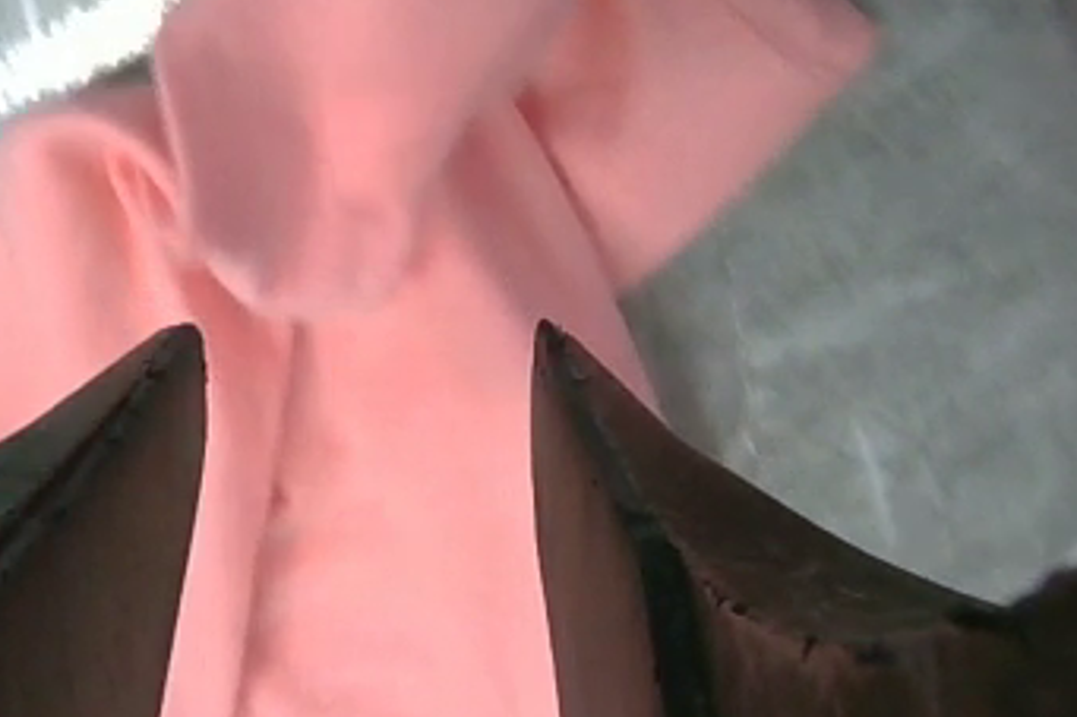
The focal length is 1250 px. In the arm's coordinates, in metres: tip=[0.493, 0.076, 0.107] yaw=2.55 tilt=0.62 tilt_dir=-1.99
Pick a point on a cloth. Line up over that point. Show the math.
Cloth: at (484, 74)
Spot straight below the gripper: (436, 196)
Gap right in the picture ≈ 0.008 m
Gap up in the picture ≈ 0.022 m
Picture right, in the arm's axes = (cos(yaw), sin(yaw)) = (cos(2.55), sin(2.55)) = (-0.830, 0.558)
Picture up, in the arm's axes = (-sin(yaw), cos(yaw)) = (-0.558, -0.830)
Move = gap right × picture right + gap up × picture up = 0.008 × (-0.830, 0.558) + 0.022 × (-0.558, -0.830) = (-0.019, -0.014) m
New position = tip + move = (0.493, 0.076) + (-0.019, -0.014) = (0.474, 0.062) m
Length of the move = √((-0.019)² + (-0.014)²) = 0.024 m
Lined up before moving (within 0.02 m)? 0.024 ≥ 0.02, so no
